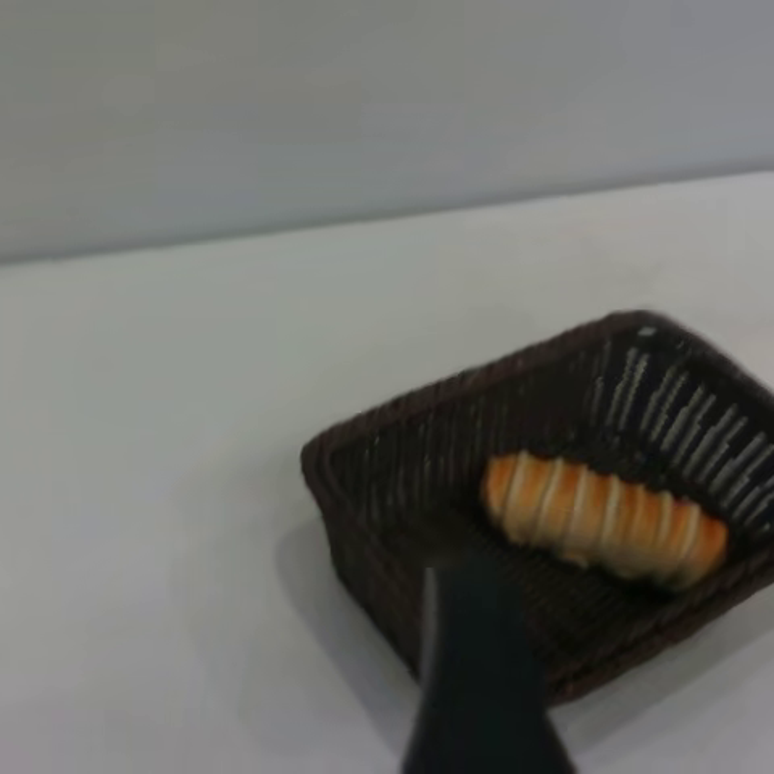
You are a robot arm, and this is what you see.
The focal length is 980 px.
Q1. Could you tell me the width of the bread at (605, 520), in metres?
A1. approx. 0.060m

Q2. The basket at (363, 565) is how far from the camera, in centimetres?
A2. approx. 54.4cm

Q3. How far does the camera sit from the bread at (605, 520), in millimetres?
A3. approx. 603mm

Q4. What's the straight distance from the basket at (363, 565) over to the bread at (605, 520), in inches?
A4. approx. 6.5in

